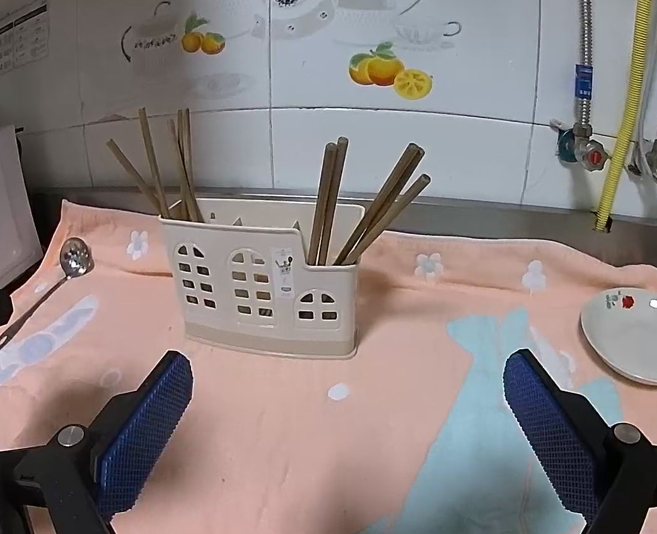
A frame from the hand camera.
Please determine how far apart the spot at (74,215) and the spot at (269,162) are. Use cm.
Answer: A string stretched from the spot at (74,215) to the spot at (269,162) would measure 34.2 centimetres.
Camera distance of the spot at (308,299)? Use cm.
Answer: From the viewpoint of this photo, the spot at (308,299) is 35.8 centimetres away.
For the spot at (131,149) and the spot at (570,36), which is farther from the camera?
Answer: Comparing how far the spot at (131,149) and the spot at (570,36) are from the camera, the farther is the spot at (131,149).
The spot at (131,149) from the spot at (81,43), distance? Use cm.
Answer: The segment joining the spot at (131,149) and the spot at (81,43) has a length of 20.3 centimetres.
